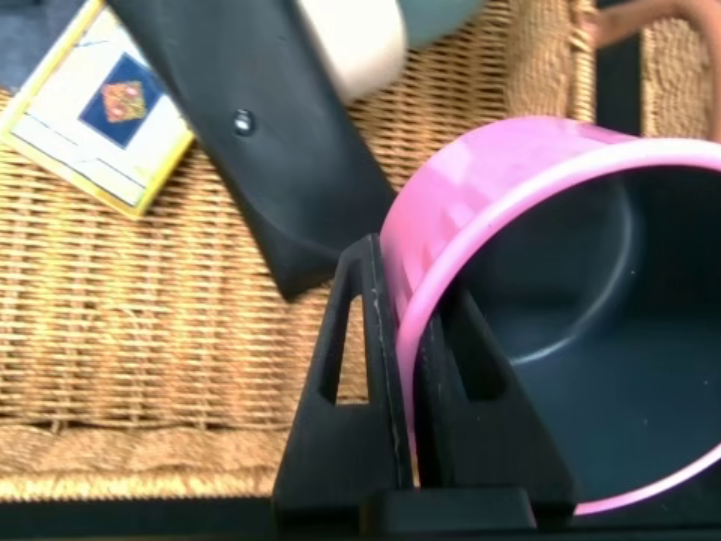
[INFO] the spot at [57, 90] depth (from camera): 19.3 cm
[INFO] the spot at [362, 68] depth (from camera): 21.4 cm
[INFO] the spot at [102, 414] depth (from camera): 21.6 cm
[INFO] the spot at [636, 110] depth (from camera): 31.1 cm
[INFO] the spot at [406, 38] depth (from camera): 22.8 cm
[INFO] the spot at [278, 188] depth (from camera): 19.9 cm
